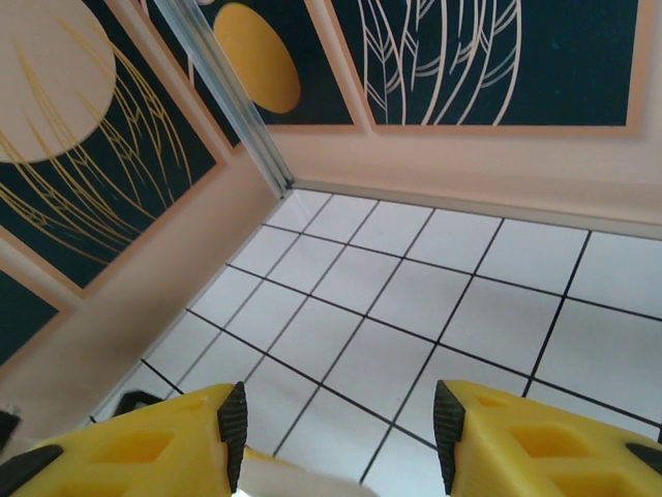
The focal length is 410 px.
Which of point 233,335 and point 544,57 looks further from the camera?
point 233,335

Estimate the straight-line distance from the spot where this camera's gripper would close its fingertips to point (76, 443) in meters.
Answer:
0.052

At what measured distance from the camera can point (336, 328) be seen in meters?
0.519

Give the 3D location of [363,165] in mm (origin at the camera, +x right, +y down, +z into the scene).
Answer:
(55, -147, 686)

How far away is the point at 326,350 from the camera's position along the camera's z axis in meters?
0.503

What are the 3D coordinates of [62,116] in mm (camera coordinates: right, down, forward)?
(-371, -189, 560)

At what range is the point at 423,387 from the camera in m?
0.422

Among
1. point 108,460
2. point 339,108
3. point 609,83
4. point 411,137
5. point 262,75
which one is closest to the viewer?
point 108,460

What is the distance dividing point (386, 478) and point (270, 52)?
582mm

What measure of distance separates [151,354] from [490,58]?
608mm

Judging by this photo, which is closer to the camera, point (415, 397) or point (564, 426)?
point (564, 426)

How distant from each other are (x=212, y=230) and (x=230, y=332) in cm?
24.9

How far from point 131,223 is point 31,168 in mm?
153

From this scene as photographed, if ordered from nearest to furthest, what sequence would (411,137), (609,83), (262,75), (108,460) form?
(108,460) < (609,83) < (411,137) < (262,75)

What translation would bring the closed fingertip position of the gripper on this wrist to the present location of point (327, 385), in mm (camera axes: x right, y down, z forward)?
(-6, 118, 375)

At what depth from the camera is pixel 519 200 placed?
0.546 m

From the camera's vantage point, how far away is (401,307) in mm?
502

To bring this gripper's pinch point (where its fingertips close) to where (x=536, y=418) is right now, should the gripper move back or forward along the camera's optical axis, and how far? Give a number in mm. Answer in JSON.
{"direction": "back", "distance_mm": 23}

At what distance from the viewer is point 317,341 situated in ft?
1.703

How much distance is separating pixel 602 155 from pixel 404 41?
0.253 meters

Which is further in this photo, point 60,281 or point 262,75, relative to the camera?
point 262,75

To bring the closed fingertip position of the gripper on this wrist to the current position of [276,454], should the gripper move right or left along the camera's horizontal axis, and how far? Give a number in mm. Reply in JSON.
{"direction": "left", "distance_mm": 60}

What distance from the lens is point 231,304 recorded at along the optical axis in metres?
0.633

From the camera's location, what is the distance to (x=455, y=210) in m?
0.581

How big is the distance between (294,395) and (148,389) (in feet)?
0.793

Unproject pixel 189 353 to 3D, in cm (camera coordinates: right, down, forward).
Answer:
(-20.6, 14.7, 59.6)

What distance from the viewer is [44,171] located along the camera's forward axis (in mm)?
558
